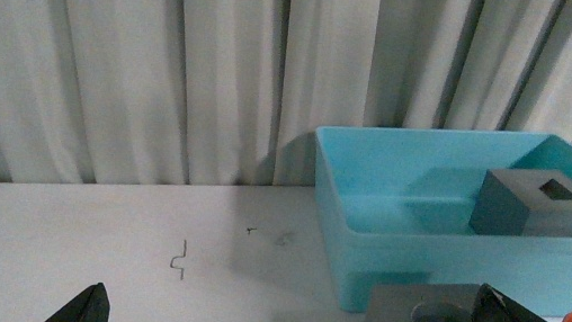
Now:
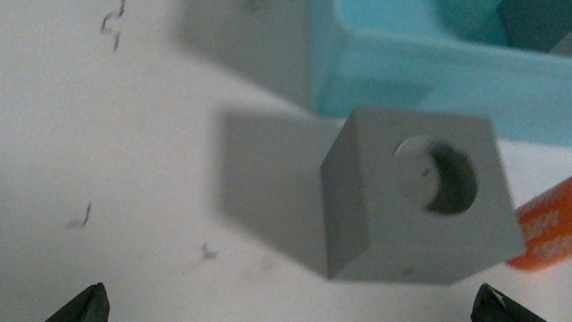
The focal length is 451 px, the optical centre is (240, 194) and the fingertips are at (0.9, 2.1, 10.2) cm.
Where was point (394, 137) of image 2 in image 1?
[409, 302]
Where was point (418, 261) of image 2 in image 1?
out of view
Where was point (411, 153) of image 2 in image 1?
[427, 315]
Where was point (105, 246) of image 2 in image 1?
out of view
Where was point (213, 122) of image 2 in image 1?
out of view
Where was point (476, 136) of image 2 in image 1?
[473, 297]
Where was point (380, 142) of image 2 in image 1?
[399, 307]
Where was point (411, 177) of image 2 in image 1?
out of view
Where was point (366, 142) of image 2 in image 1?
[387, 308]
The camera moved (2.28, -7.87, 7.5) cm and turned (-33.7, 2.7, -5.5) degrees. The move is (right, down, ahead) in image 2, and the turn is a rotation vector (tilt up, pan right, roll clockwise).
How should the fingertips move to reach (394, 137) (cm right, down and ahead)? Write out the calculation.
Match in image 1: (409, 302)
Lens distortion: small
With the camera's turn undone = (409, 302) rotated by (33.7, -2.7, 5.5) degrees = (391, 44)
Shift in y = 44 - 137 = -93 px
Pixels from centre = 44 - 194 = -150 px
Depth = (focal length * move down - pixels from centre * move ahead) / shift = (451 * (-7.87) - (-150) * 7.5) / (-93) = (-3549.37 - (-1125)) / (-93) = -2424.37 / (-93) = 26.1 cm
Right of the camera = (x - centre x) * depth / focal length = (394 - 240) * 26.1 / 451 = 8.9 cm
Down from the camera = (y - centre y) * depth / focal length = (137 - 194) * 26.1 / 451 = -3.3 cm
From the fingertips = (right, down, depth) - fingertips = (8.9, -3.3, 26.1) - (0.9, 2.1, 10.2) = (8.0, -5.4, 15.9) cm
If I closed now, would that point be between the fingertips? no
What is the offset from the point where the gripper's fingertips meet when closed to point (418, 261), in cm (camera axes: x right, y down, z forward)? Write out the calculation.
Match in image 1: out of view, so can't triangulate
Depth: about 25.8 cm
Right of the camera = (x - centre x) * depth / focal length = (418 - 240) * 25.8 / 451 = 10.2 cm
Down from the camera = (y - centre y) * depth / focal length = (261 - 194) * 25.8 / 451 = 3.8 cm
From the fingertips = (right, down, depth) - fingertips = (10.2, 3.8, 25.8) - (0.9, 2.1, 10.2) = (9.3, 1.7, 15.6) cm
If I closed now, would that point be between the fingertips? no
